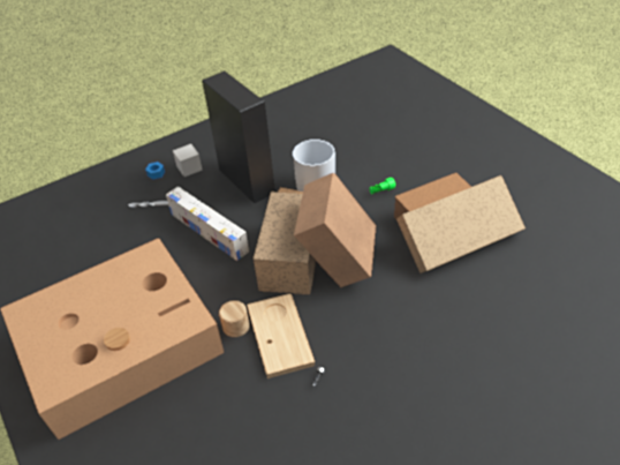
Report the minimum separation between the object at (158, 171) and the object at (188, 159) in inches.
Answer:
0.9 inches
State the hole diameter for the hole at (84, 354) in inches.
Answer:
1.2 inches
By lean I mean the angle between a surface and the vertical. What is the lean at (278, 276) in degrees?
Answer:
0°
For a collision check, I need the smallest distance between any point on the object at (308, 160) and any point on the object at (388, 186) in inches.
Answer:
2.2 inches
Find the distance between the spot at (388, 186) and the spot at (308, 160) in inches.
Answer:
5.4 inches
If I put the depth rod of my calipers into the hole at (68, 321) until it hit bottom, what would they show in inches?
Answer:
0.3 inches
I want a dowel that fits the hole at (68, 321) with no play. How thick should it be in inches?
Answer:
1.0 inches
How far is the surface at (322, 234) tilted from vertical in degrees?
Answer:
0°
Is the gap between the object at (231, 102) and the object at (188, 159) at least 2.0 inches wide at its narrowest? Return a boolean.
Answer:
false
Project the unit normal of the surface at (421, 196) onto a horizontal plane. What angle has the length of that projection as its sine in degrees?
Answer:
0°
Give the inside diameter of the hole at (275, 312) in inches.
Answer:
1.2 inches
